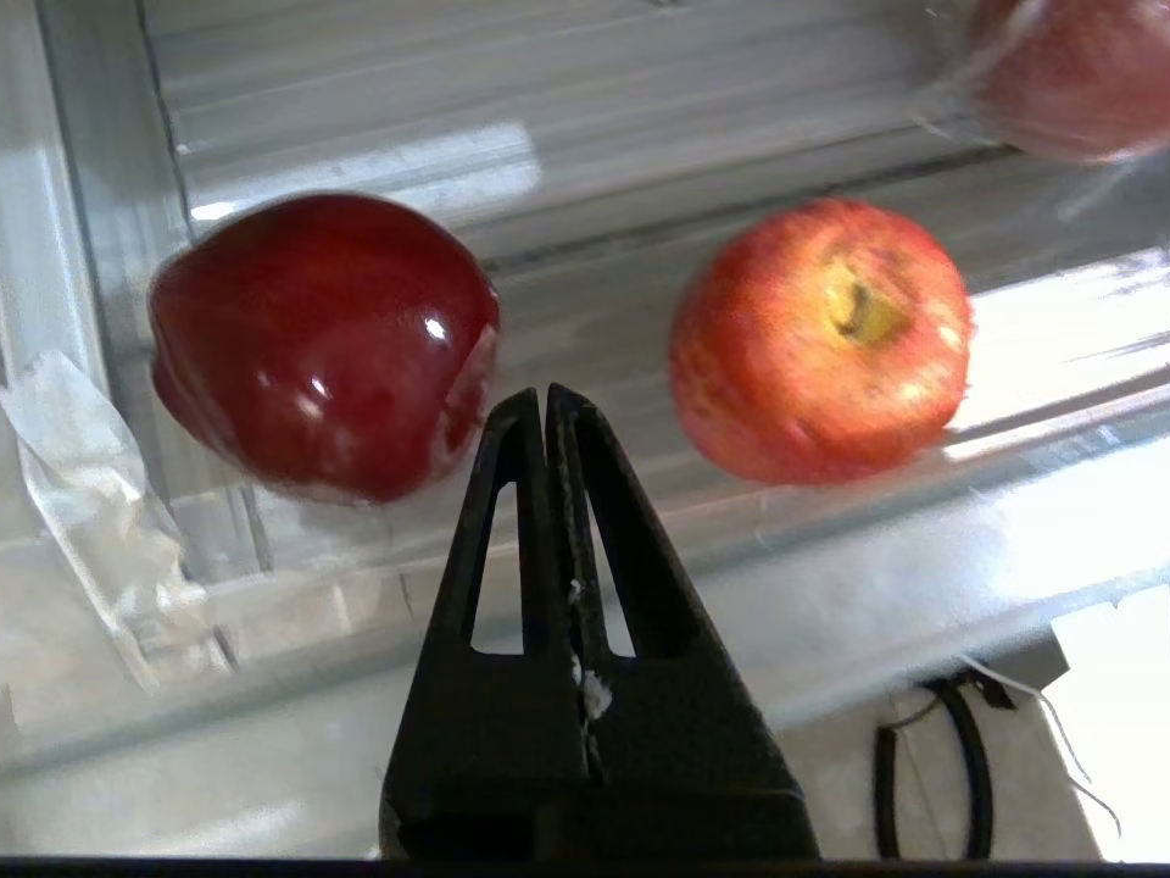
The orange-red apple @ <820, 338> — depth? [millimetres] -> 186 mm.
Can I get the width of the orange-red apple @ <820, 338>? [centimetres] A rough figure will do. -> Roughly 7 cm.
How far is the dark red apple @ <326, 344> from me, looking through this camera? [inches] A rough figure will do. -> The camera is 7 in from the dark red apple @ <326, 344>.
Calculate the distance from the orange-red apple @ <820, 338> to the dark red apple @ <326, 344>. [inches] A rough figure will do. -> roughly 5 in
